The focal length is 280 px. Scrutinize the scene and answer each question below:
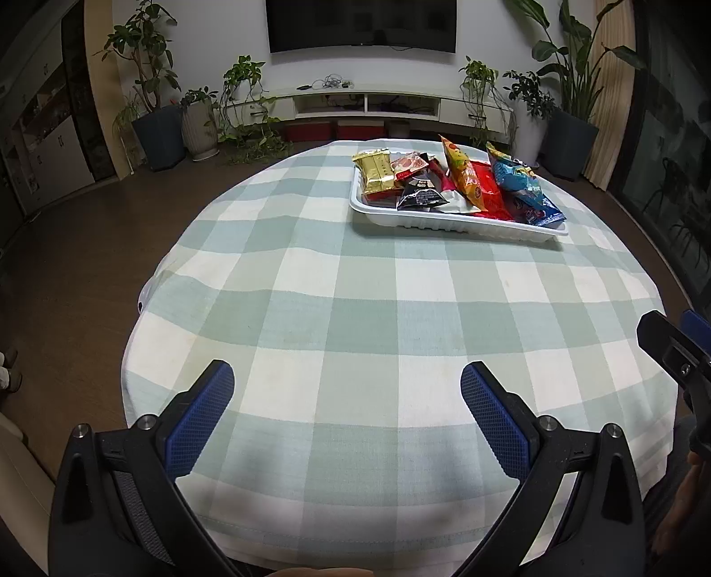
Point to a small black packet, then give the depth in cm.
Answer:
[420, 195], 30.8 cm

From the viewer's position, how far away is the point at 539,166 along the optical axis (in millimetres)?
1979

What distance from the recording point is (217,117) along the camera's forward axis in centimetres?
179.4

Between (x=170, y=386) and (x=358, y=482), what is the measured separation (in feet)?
0.533

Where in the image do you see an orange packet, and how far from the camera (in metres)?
(465, 177), 0.310 metres

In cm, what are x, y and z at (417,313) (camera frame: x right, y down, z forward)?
(5.6, 2.3, 24.6)

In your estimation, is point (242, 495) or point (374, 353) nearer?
point (242, 495)

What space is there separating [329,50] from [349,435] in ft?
7.828

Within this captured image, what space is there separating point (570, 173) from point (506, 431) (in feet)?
9.286

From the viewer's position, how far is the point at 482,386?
89 mm

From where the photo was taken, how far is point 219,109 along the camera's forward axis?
1.710 meters

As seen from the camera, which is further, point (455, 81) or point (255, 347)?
point (455, 81)

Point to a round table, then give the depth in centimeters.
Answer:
(310, 275), 27.7 centimeters

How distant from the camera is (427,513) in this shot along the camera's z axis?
0.429 feet

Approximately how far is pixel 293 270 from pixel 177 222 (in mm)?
1511

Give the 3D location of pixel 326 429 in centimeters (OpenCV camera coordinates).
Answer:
(-2.0, 9.9, 17.6)

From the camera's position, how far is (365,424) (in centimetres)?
17.9

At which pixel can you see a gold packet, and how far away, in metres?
(377, 173), 0.355 metres

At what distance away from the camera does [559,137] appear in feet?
5.262

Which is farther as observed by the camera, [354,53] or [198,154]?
[198,154]

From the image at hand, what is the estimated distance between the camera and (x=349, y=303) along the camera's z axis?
25.4cm
